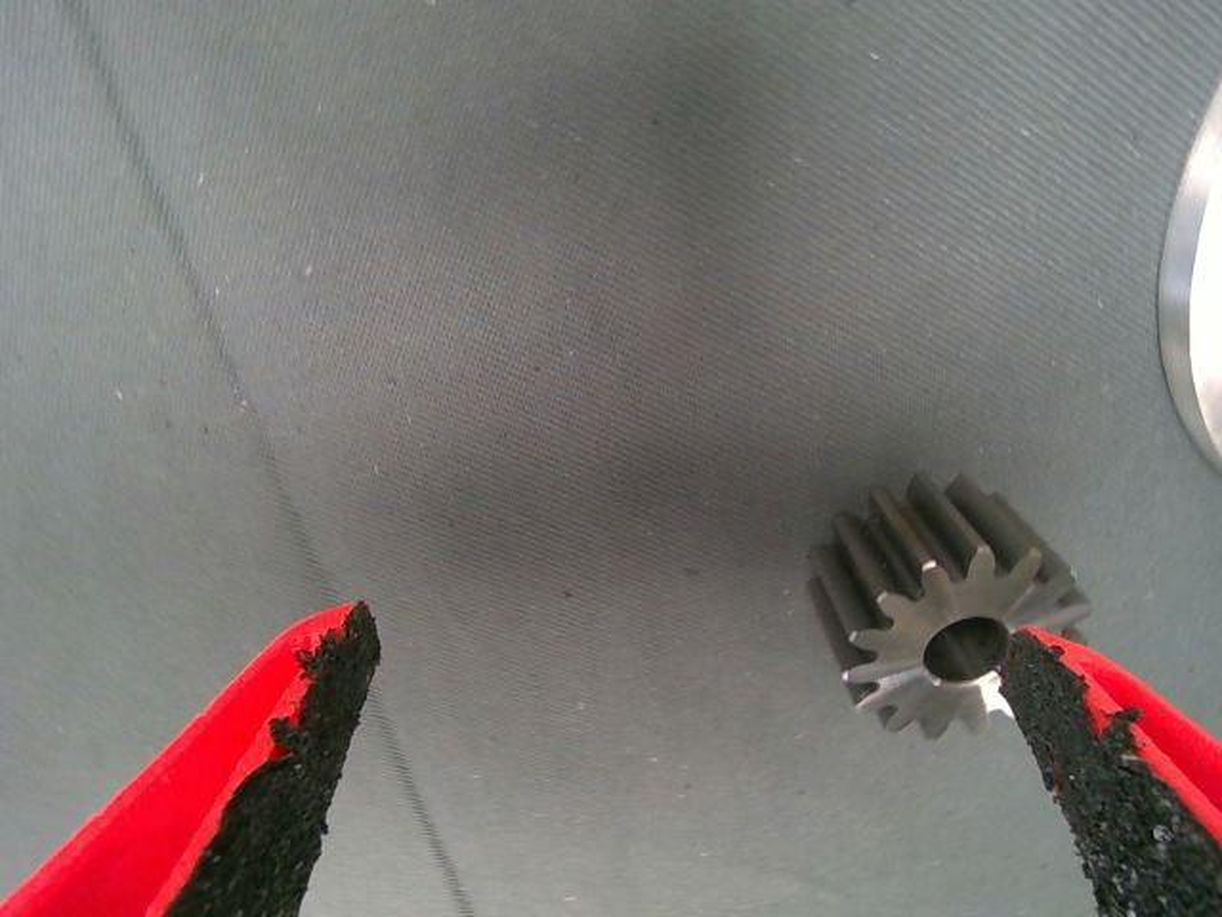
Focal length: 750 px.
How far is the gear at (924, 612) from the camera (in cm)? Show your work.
Actual size ~ 4.0 cm
Edge pixels: (848, 687), (1020, 520)
Size in pixels = sqrt((1020 - 848)**2 + (687 - 520)**2) = 240 px
Distance from the camera = focal length * actual size / size in pixels = 750 * 4.0 / 240 = 12.5 cm
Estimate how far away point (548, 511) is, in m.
0.135
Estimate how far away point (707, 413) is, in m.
0.128
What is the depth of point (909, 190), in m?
0.113
